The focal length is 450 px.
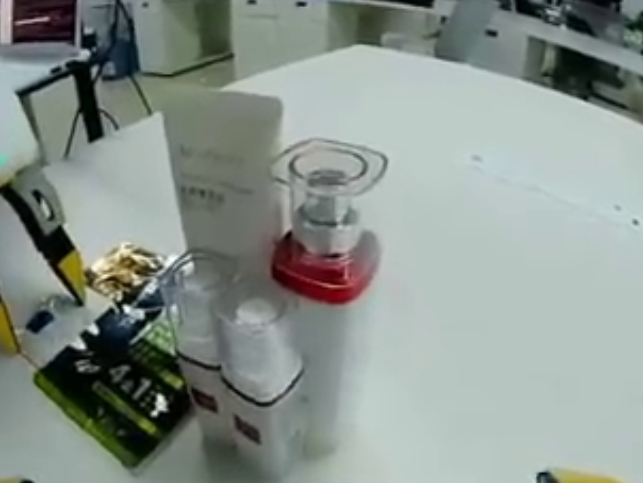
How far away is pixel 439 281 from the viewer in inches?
14.05

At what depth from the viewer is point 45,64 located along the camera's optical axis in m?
0.52

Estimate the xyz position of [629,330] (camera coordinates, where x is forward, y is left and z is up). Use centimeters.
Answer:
(31.4, -26.5, -6.8)

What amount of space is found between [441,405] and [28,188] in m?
0.31

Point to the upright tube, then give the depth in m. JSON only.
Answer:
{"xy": [224, 177], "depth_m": 0.173}

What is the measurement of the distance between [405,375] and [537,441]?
3.87 inches

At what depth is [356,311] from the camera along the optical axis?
0.575 ft

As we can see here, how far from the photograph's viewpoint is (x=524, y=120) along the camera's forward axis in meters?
0.72

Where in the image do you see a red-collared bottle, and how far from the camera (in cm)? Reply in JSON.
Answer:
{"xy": [324, 284], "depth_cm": 16.5}

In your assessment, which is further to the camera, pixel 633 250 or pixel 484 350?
pixel 633 250

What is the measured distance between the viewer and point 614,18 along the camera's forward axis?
257.3cm

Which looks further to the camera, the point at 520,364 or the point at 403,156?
the point at 403,156

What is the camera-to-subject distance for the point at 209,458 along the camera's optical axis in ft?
0.74

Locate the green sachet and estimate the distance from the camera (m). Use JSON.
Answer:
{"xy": [118, 379], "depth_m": 0.264}

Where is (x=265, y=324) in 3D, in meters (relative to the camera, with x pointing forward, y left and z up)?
(0.156, 0.020, -0.029)

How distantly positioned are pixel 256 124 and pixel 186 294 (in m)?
0.07

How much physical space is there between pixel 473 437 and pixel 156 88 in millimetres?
3442

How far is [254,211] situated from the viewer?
0.17 meters

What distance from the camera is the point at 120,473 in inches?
8.35

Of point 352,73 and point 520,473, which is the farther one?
point 352,73
